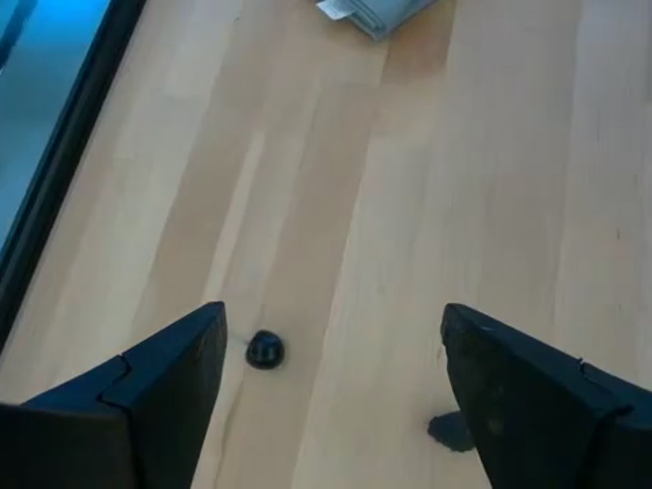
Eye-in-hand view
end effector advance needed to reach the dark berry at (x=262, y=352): 15.1cm.
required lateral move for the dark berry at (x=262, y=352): Left.
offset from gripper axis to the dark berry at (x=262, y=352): 2.9cm left, then 10.6cm down.
